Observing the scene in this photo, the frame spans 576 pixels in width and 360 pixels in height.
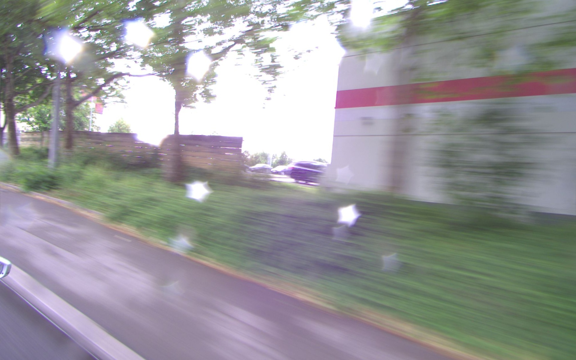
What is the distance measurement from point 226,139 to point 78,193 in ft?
19.5

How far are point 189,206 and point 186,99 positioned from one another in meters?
2.18

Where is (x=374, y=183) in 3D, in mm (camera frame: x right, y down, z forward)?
(3661, -199, 12696)

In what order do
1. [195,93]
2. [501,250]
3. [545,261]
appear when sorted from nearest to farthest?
[545,261]
[501,250]
[195,93]

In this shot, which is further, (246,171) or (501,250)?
(246,171)

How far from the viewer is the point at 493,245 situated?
14.8 ft

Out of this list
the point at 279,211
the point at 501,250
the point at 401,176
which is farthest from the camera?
the point at 401,176

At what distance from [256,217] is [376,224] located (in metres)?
1.94

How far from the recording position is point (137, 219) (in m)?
6.18

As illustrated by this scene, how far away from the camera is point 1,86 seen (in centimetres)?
1709

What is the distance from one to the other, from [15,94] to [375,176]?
20.7 meters

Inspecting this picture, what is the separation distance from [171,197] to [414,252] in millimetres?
5378

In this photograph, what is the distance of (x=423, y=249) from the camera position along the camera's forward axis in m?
4.00

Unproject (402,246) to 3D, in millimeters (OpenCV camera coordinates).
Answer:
(1479, 738, 3879)

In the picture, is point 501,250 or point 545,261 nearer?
point 545,261

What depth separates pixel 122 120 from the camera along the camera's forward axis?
69.2 metres

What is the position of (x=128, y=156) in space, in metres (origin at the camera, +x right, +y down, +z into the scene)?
(-8.08, -1.53, 14.87)

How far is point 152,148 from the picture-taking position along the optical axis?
15359mm

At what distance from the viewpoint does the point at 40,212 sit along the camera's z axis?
6944 millimetres

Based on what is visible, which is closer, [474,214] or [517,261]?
[517,261]

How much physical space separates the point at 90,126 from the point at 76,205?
6537 centimetres

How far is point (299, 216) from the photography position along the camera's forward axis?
14.8 ft

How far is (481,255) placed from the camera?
3765 millimetres
